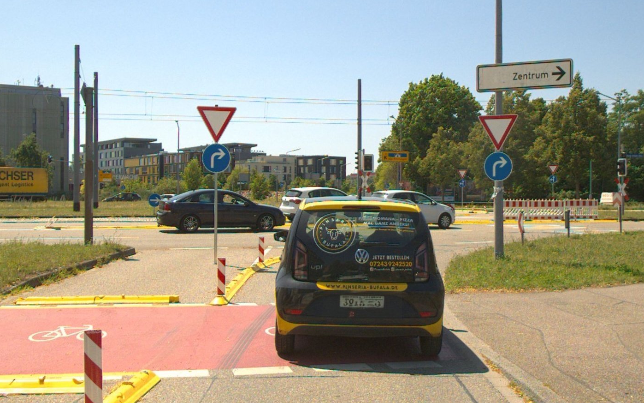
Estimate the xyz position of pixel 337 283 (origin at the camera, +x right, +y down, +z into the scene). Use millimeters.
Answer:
(134, 688, 6606)

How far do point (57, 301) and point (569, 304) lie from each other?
7078 mm

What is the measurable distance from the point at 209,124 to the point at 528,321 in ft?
29.8

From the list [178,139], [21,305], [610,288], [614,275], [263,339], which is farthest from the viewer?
[178,139]

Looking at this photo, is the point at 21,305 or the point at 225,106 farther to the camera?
the point at 225,106

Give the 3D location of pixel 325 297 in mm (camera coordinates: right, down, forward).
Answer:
(34, 792, 6491)

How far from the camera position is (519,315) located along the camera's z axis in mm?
9466

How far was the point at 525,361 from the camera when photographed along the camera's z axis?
261 inches

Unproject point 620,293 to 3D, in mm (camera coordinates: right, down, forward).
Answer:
(4585, 1348, 11367)

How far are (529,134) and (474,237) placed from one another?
54.7m

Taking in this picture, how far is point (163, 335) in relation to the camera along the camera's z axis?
8061 mm

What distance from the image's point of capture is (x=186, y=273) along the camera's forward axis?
14.1 m

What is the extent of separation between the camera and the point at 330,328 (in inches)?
254

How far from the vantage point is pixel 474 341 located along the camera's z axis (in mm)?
7824

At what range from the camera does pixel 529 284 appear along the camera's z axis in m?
12.5

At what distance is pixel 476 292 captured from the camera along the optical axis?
1177 centimetres

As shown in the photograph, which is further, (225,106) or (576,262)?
(225,106)

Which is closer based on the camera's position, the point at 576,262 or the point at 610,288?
the point at 610,288

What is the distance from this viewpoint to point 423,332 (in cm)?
646

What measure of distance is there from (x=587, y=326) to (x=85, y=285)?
7.73m

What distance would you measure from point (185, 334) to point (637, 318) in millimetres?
5375

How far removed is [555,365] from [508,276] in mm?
6520

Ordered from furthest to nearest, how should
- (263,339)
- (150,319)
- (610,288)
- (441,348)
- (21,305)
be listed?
(610,288) → (21,305) → (150,319) → (263,339) → (441,348)
